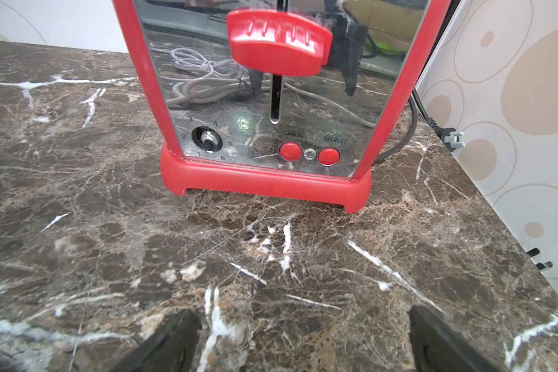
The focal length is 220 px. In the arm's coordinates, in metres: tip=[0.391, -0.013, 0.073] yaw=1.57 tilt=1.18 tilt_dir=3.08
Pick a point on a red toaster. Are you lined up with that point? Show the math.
Red toaster: pixel (279, 84)
Spot straight below the gripper: (292, 344)
Offset right in the image ≈ -0.021 m
Offset up in the image ≈ 0.098 m
Image right, in the arm's axes = (cos(yaw), sin(yaw)) = (cos(1.57), sin(1.57)) = (0.001, 1.000)
Image up, in the arm's axes = (-sin(yaw), cos(yaw)) = (-1.000, 0.001)
Move = offset right × image right + offset up × image up = -0.021 × (0.001, 1.000) + 0.098 × (-1.000, 0.001) = (-0.098, -0.021) m
Goal = tip + move = (0.391, -0.013) + (-0.098, -0.021) = (0.293, -0.034) m
Length of the move = √((-0.098)² + (-0.021)²) = 0.100 m
Lined up (within 0.02 m)? 0.100 ≥ 0.02, so no
